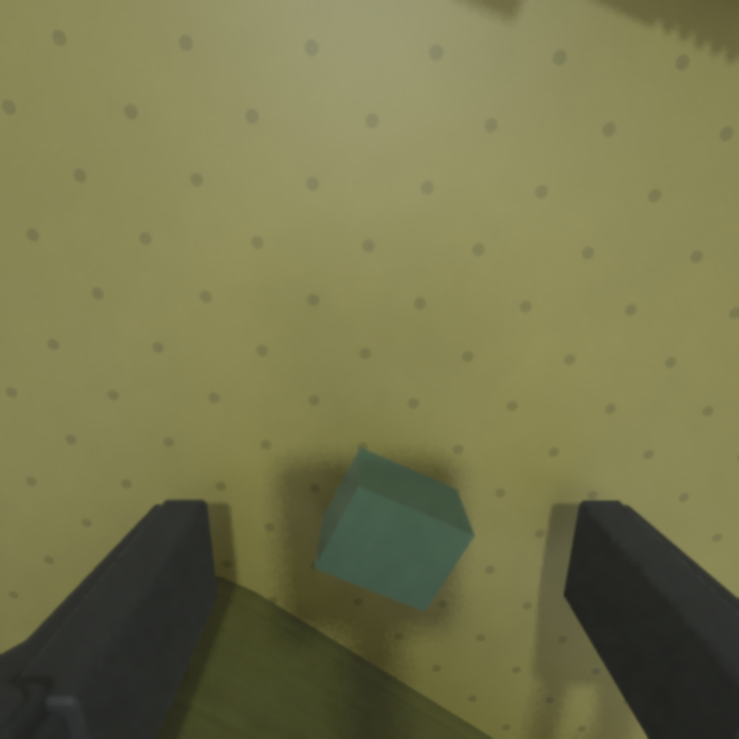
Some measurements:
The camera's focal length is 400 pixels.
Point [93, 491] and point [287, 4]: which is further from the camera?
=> point [93, 491]
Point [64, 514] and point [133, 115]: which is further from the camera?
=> point [64, 514]
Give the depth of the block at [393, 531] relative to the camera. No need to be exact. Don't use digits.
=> seventy-nine millimetres
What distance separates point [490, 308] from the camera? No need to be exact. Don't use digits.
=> eighty-three millimetres
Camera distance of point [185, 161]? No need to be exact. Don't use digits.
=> seventy-six millimetres
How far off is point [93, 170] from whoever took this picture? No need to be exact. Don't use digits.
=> seventy-six millimetres
